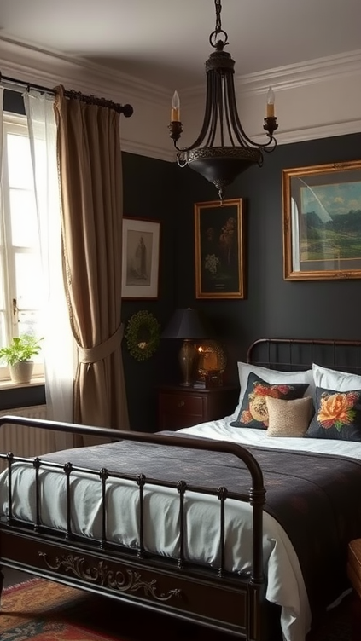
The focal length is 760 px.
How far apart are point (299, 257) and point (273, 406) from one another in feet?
4.31

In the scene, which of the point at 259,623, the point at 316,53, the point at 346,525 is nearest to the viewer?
the point at 259,623

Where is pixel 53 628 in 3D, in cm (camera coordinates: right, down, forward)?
(-57, 137, 333)

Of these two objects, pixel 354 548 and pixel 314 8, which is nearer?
pixel 354 548

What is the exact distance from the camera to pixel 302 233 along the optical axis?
213 inches

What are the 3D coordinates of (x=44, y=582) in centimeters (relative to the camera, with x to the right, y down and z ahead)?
(-71, 137, 392)

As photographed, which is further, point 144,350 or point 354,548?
point 144,350

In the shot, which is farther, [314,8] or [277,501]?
[314,8]

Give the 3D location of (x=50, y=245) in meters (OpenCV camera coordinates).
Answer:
(-0.86, -0.50, 5.08)

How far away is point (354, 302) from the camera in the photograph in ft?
17.1

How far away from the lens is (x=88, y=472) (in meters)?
3.22

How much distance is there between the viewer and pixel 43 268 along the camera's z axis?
4.99m

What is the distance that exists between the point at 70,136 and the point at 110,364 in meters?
1.56

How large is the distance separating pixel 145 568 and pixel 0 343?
248 cm

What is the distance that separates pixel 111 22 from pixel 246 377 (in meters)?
2.41

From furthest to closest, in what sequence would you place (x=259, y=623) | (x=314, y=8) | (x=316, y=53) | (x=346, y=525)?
1. (x=316, y=53)
2. (x=314, y=8)
3. (x=346, y=525)
4. (x=259, y=623)

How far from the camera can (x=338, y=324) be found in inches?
208

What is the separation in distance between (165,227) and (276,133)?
1.19 m

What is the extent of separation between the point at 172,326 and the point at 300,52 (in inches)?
82.4

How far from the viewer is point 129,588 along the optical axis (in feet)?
9.93

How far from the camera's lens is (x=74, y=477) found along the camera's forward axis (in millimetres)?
3305

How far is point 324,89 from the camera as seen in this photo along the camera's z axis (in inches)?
208

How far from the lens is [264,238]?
569 cm
